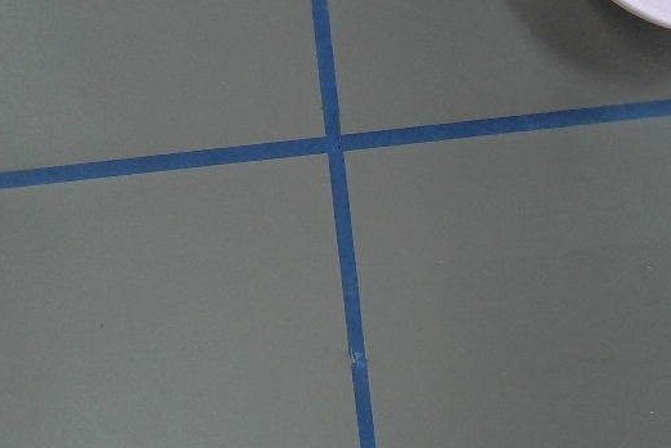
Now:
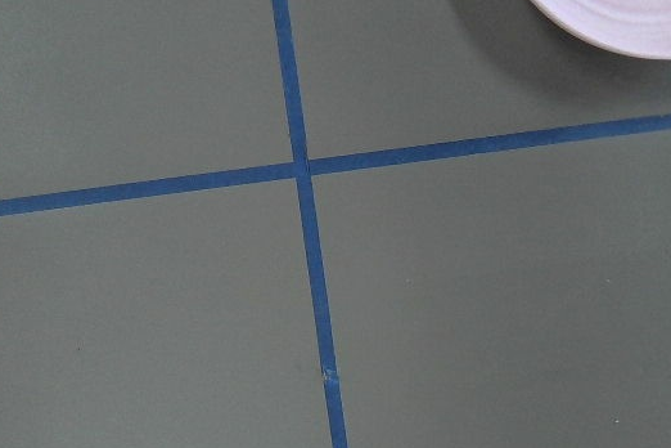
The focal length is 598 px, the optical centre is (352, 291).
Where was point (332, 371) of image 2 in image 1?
[360, 354]
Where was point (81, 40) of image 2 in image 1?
[108, 5]
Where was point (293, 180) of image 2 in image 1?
[325, 156]
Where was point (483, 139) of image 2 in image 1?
[524, 117]
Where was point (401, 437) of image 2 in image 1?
[429, 422]
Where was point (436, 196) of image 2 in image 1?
[472, 175]
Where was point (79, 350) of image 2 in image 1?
[101, 327]
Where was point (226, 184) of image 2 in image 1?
[256, 159]
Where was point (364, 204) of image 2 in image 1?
[397, 182]
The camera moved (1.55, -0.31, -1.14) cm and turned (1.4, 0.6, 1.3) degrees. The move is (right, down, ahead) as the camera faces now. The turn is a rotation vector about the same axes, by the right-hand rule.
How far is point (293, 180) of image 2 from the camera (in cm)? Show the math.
Match in image 1: (325, 156)
Lens distortion: small
With the camera's turn undone = (325, 156) rotated by (-1.4, -0.6, -1.3) degrees = (316, 172)
Shift in x = 316 - 293 = 23 px
Pixels from centre = 316 - 352 = -36 px
Depth = (focal length × move right - pixels from centre × move ahead) / shift = (598 × 1.55 - (-36) × (-1.14)) / 23 = (926.9 - 41.04) / 23 = 885.86 / 23 = 38.5 cm
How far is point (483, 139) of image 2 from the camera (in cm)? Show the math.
Match in image 1: (524, 117)
Lens distortion: small
With the camera's turn undone = (524, 117) rotated by (-1.4, -0.6, -1.3) degrees = (512, 129)
Shift in x = 512 - 483 = 29 px
Pixels from centre = 512 - 352 = 160 px
Depth = (focal length × move right - pixels from centre × move ahead) / shift = (598 × 1.55 - 160 × (-1.14)) / 29 = (926.9 - (-182.4)) / 29 = 1109.3 / 29 = 38.3 cm
